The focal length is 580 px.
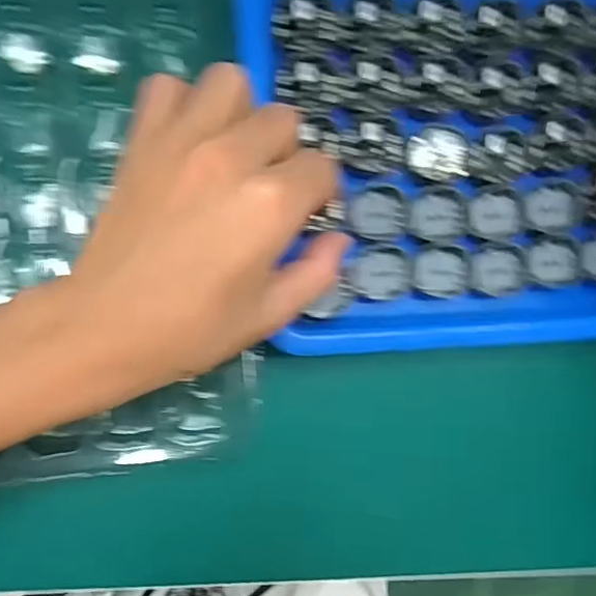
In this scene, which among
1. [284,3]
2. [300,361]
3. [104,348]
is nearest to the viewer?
[104,348]

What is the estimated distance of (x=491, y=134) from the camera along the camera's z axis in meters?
0.300

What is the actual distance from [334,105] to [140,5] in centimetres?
9.7

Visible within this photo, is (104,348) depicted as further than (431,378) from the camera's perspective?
No

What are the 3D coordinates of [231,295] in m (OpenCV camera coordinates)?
(-0.023, 0.001, 0.202)

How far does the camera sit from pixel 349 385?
1.094 feet

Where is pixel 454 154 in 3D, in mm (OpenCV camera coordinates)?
(73, -63, 293)

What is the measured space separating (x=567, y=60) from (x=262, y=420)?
0.754ft

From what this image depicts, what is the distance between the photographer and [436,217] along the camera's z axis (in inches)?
11.51

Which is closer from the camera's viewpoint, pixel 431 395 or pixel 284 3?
pixel 284 3

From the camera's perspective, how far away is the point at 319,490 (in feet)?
1.073

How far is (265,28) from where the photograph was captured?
278mm

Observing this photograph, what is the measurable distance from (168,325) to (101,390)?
3.3cm

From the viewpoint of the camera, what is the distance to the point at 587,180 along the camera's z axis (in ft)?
1.007

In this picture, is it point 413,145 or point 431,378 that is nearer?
point 413,145

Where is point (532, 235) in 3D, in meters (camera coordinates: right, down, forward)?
(0.115, -0.027, 0.302)

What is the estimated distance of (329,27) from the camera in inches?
11.40

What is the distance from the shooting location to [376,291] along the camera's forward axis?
0.288 metres

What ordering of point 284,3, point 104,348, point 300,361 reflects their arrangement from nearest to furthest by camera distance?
point 104,348 → point 284,3 → point 300,361

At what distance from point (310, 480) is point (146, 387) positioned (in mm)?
156

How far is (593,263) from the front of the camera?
1.009 feet

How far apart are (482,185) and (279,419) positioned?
15.6cm

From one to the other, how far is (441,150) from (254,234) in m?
0.132
